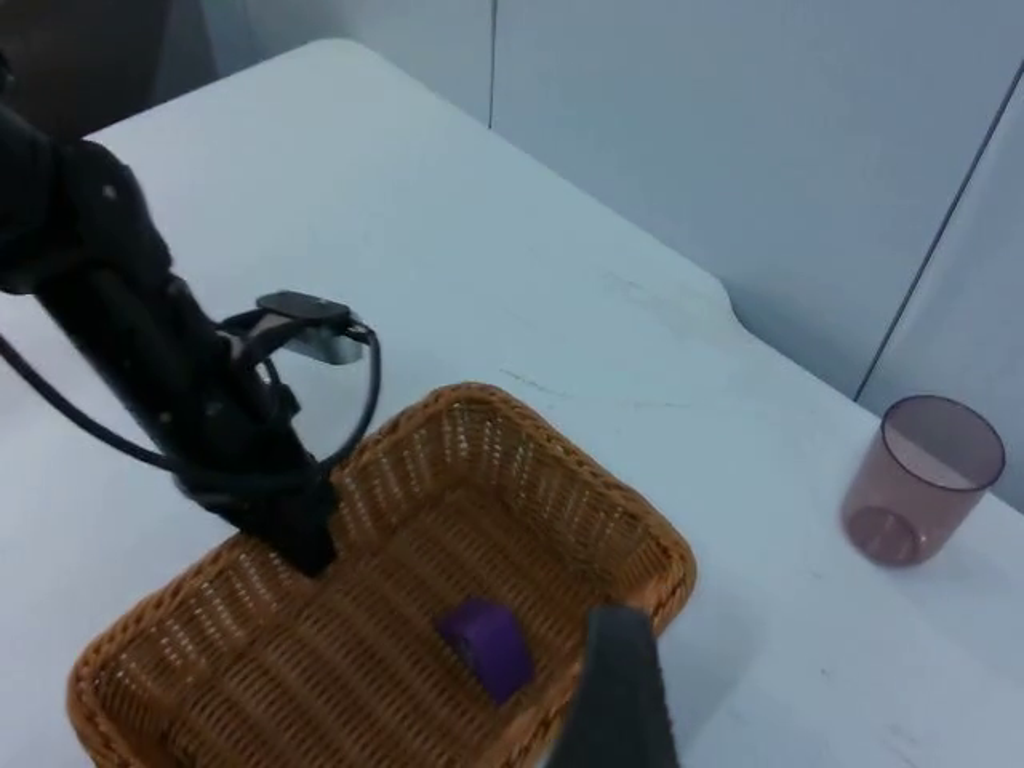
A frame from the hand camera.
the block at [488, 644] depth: 53.4 cm
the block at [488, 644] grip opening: 3.6 cm
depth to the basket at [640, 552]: 56.8 cm
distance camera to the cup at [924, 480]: 55.6 cm
